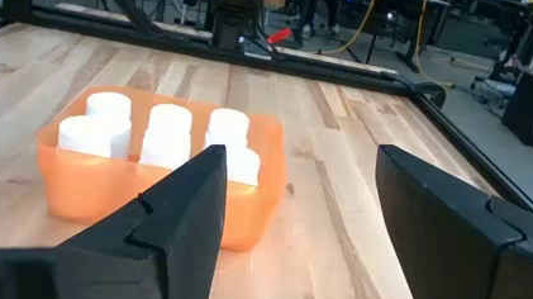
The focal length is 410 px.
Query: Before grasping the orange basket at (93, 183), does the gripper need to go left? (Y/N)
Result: Y.
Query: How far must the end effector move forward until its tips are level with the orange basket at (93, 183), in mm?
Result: Approx. 158 millimetres.
